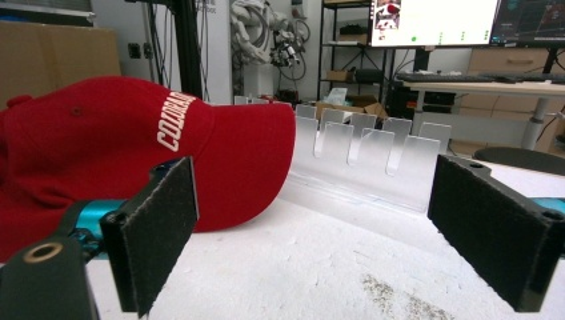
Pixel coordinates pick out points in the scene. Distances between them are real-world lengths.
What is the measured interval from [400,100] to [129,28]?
2386mm

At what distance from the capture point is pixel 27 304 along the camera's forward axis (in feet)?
0.15

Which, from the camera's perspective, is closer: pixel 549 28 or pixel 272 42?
pixel 549 28

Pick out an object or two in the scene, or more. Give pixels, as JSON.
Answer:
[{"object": "clear acrylic rack", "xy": [367, 160]}]

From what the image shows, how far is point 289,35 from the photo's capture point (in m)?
3.30

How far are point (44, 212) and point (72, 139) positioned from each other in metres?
0.05

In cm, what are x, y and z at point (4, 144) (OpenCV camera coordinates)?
(-18.9, -1.0, 19.6)

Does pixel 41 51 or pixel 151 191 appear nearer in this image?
pixel 151 191

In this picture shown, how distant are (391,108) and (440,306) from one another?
2.88m

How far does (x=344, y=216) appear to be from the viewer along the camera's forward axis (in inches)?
9.83

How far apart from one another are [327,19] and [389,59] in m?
0.87

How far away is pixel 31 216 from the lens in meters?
0.19

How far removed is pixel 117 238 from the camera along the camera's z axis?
60mm

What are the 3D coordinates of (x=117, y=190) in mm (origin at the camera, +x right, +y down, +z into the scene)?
(-119, 22, 208)

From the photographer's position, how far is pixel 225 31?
2.46m

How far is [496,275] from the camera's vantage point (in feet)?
0.25

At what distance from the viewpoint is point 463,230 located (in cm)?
8.8

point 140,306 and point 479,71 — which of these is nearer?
point 140,306
